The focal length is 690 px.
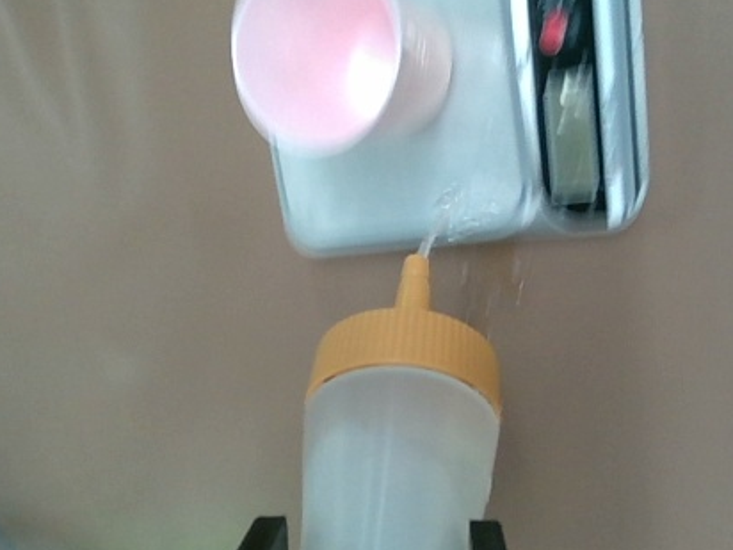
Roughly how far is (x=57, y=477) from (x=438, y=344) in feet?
1.78

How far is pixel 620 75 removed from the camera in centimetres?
31.9

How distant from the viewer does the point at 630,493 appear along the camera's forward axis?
0.38m

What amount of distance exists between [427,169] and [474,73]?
5.3cm

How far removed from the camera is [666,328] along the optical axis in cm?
34.9

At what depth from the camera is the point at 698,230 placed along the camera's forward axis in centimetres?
33.2

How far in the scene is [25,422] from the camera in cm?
62.4

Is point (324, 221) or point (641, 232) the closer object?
point (641, 232)

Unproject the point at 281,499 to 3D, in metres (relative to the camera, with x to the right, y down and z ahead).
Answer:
(-0.061, 0.163, 0.500)

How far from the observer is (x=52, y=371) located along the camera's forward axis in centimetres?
59.0

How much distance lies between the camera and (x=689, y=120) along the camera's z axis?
325 mm

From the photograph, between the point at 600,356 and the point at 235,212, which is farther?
the point at 235,212

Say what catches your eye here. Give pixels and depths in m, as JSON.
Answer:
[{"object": "pink cup", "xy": [319, 36], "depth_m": 0.297}, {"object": "sauce bottle", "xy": [395, 485], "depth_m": 0.159}, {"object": "grey scale", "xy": [564, 89], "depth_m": 0.329}]

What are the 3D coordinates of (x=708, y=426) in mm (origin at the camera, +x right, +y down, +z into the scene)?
(182, 80, 348)

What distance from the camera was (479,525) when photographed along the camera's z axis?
5.87 inches

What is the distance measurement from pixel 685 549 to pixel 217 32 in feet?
1.36

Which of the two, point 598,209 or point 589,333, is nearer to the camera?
point 598,209

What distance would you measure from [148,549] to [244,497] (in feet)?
0.43
